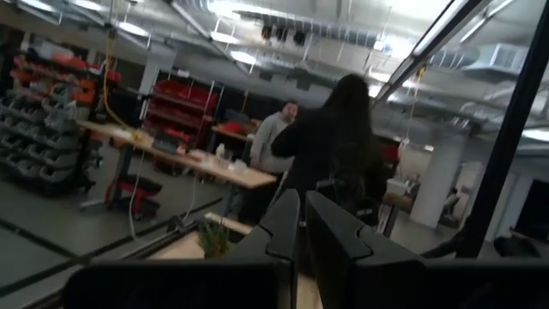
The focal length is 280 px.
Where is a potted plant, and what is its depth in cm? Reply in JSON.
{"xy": [212, 230], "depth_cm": 62.3}
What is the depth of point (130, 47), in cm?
495.0
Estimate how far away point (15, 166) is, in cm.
266.2
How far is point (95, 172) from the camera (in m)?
3.52
